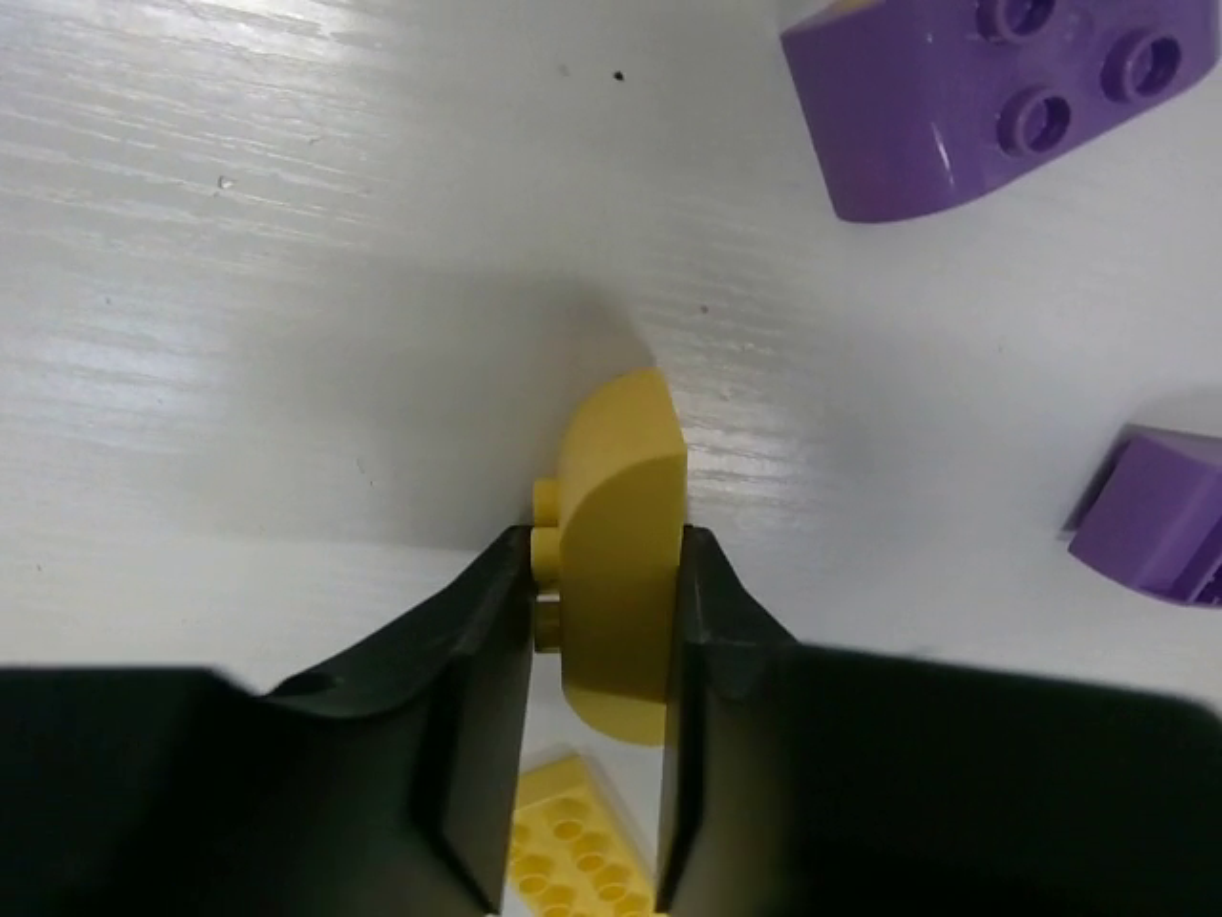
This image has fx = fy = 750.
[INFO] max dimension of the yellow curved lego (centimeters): 6.2
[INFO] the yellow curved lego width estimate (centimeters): 2.5
